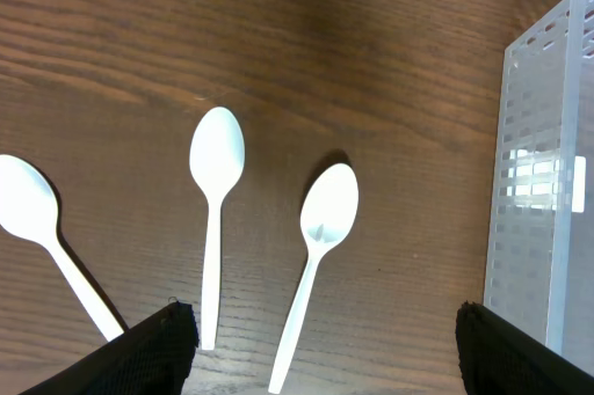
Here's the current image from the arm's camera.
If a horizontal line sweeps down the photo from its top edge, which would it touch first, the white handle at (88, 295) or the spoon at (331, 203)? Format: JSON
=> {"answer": "the spoon"}
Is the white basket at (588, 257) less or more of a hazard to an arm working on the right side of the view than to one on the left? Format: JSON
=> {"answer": "more"}
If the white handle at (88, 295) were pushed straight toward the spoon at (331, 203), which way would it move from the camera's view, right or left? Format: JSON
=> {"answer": "right"}
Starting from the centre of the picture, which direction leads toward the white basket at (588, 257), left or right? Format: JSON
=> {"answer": "right"}
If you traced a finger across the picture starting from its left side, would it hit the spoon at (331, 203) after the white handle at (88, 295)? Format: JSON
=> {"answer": "yes"}
